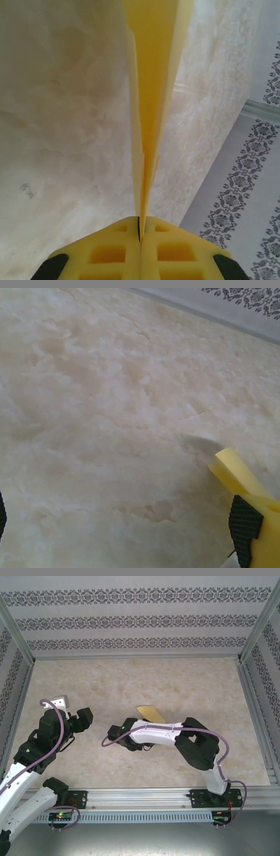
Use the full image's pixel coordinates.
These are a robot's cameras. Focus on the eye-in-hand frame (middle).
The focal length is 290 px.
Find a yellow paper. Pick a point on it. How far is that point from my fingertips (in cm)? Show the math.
Where the fingertips would meet: pixel (118, 506), depth ≈ 9.4 cm
Yellow paper: pixel (236, 471), depth ≈ 37.4 cm
Forward = object depth - fingertip depth = 37.4 - 9.4 = 28.0 cm
Right of the fingertips ≈ 15.7 cm
Down from the fingertips ≈ 5.6 cm
Distance = √(forward² + right² + down²) = √(28.0² + 15.7² + 5.6²) = 32.6 cm
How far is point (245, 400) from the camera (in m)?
0.547
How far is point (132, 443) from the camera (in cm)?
40.1
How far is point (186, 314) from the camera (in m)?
0.627
